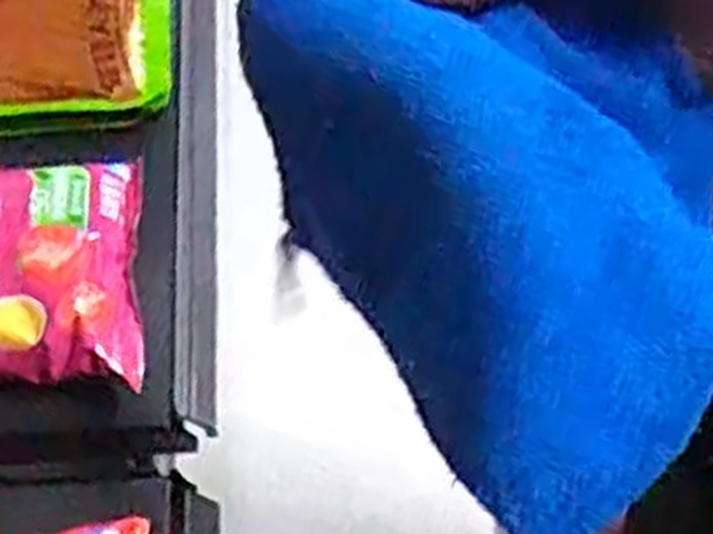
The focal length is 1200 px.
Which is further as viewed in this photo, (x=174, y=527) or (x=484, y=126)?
(x=174, y=527)

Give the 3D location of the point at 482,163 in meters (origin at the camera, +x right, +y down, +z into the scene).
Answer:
(0.026, -0.021, 0.247)

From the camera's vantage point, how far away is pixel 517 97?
25.8 centimetres

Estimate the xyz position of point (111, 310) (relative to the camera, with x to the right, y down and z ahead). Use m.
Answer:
(-0.138, 0.025, 0.675)

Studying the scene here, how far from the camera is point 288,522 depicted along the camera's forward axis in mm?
688

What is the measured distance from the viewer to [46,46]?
80.5 cm

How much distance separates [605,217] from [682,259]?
1.9cm

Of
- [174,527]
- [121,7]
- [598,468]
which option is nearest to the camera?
[598,468]

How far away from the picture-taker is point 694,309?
24.8 centimetres

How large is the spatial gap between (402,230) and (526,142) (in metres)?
0.032

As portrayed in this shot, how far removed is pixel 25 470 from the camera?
682 mm

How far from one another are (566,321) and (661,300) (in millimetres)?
21

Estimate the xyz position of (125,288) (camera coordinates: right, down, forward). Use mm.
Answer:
(-133, 12, 691)

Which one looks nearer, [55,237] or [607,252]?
[607,252]

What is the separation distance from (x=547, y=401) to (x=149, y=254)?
0.547 meters

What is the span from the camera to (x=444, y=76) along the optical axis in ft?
0.834

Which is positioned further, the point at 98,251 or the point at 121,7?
the point at 121,7

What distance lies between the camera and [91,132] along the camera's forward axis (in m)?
0.793

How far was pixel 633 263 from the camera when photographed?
0.813 feet

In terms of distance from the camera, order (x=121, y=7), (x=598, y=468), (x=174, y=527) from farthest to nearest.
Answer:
1. (x=121, y=7)
2. (x=174, y=527)
3. (x=598, y=468)

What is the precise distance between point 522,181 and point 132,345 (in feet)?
1.506

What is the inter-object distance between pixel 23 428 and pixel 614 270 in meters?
0.509

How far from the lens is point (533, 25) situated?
28.0 cm
